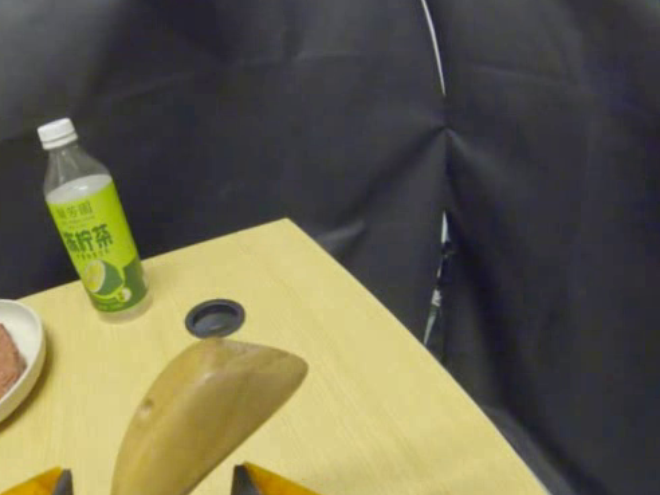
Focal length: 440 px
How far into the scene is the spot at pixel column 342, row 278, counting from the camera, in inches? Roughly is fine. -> 16 inches
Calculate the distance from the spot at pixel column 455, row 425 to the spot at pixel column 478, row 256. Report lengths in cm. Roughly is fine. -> 60 centimeters
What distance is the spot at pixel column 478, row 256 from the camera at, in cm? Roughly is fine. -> 82 centimeters
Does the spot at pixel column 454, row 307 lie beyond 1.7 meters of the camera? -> nope
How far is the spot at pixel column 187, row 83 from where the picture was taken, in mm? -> 527 millimeters
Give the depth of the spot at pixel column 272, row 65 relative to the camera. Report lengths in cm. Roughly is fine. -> 58 centimeters
